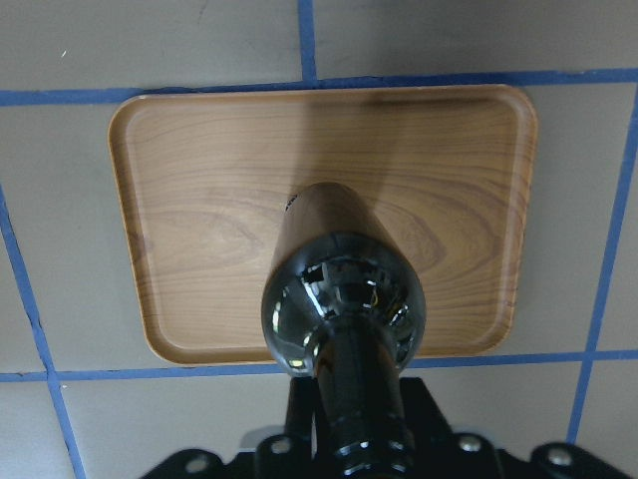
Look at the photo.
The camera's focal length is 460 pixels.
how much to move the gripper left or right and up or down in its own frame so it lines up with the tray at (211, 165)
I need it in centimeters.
9.7 cm left and 9.3 cm up.
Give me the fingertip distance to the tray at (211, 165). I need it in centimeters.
23.9 cm.
